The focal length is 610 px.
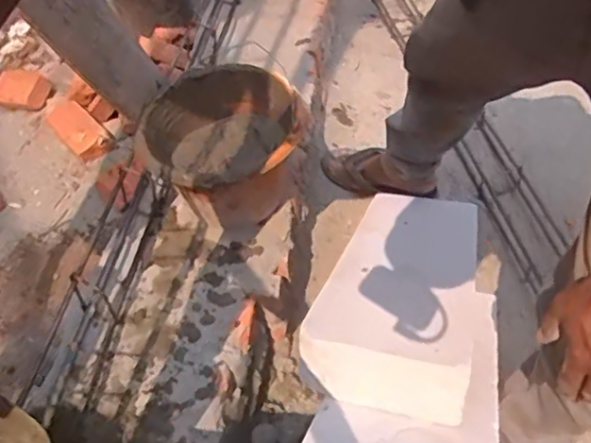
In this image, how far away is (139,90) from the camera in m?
1.011

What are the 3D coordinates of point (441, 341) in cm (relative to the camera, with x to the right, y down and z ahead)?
(16.7, 13.7, 69.2)

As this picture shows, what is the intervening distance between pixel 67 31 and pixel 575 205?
1.087 meters

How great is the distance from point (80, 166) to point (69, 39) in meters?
0.540

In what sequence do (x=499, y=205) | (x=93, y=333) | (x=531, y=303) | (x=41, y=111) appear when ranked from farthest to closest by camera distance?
(x=41, y=111) → (x=499, y=205) → (x=531, y=303) → (x=93, y=333)

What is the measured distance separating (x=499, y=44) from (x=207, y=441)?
0.576m

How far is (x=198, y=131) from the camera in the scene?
1.010m

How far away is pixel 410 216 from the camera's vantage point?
107.2 cm

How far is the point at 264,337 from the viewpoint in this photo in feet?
3.097

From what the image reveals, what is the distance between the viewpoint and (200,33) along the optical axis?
1270 millimetres

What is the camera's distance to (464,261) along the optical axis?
2.998 feet

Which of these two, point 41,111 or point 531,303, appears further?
point 41,111

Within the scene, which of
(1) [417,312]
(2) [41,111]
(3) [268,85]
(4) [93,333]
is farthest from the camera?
(2) [41,111]

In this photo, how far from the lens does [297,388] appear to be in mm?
991

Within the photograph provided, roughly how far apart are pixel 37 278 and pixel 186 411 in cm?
52.8

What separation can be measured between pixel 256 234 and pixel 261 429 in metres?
0.301

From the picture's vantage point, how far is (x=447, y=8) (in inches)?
27.18

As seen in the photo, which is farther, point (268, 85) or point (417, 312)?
point (268, 85)

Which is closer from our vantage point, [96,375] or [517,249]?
[96,375]

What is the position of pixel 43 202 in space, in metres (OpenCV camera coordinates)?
(-0.507, -0.038, 1.237)

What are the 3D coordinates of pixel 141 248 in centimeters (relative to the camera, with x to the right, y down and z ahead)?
(-23.9, 4.3, 94.9)

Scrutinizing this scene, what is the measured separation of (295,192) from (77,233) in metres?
0.471

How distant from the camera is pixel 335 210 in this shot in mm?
1242
